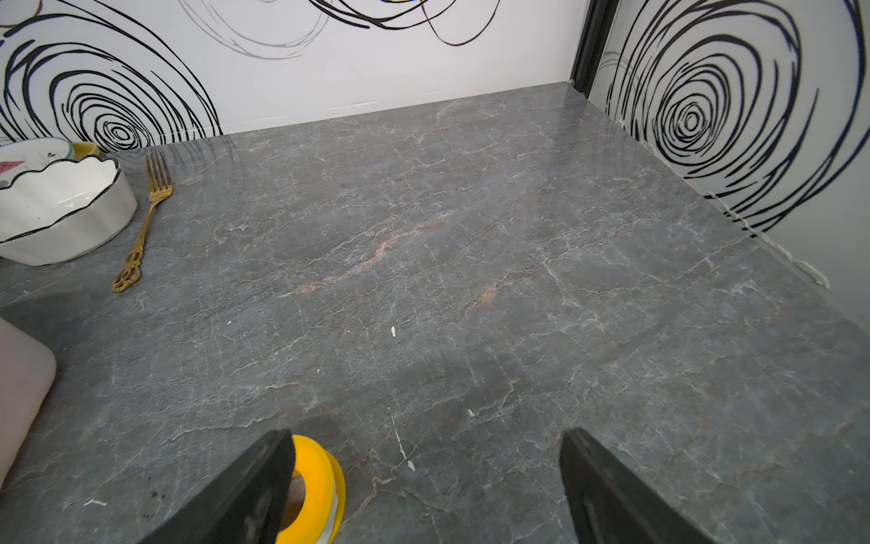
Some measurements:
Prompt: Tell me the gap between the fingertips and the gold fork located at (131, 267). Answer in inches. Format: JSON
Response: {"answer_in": 14.6}

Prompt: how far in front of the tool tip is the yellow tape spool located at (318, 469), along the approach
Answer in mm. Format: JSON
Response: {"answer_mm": 41}

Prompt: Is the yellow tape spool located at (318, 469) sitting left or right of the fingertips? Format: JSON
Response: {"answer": "left"}

